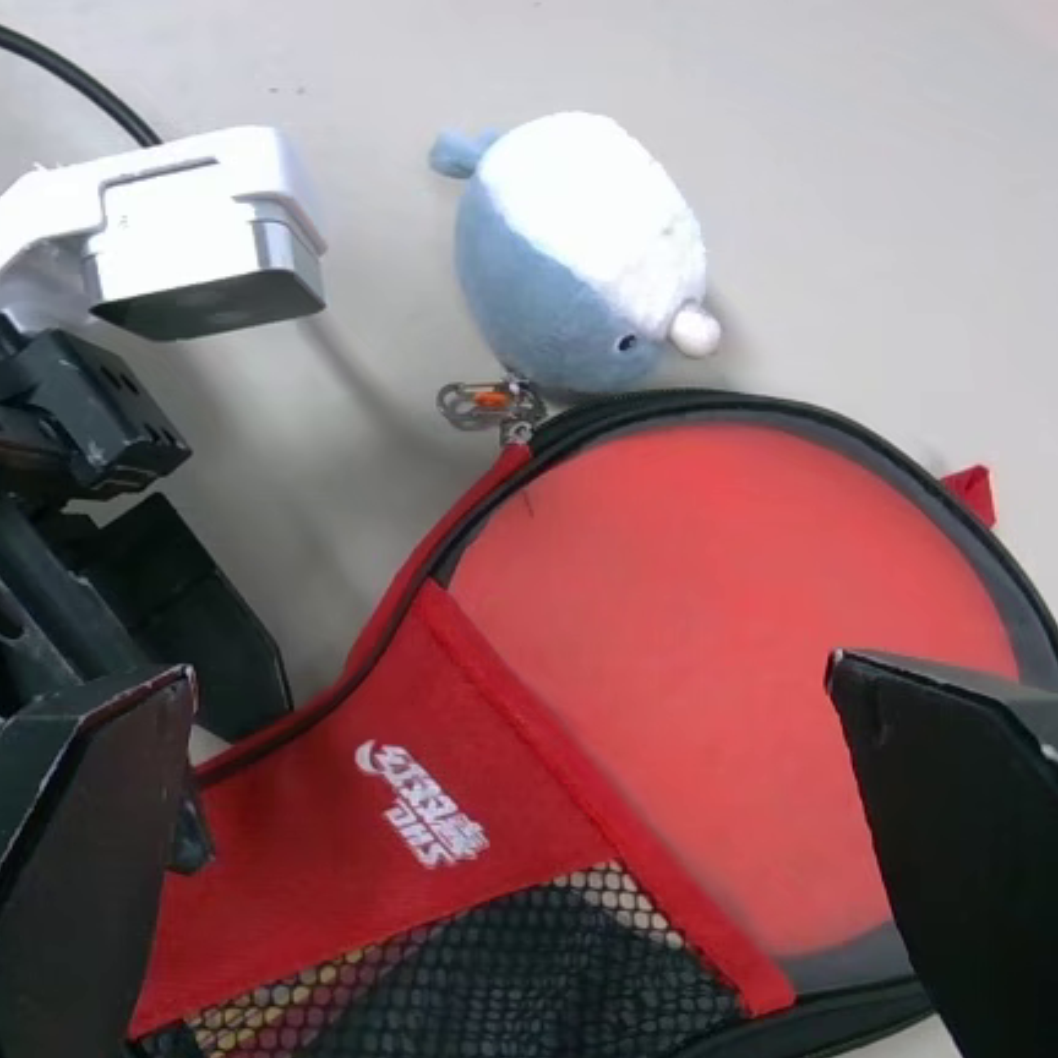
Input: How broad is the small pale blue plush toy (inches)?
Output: 3 in
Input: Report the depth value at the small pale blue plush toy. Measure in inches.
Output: 11 in
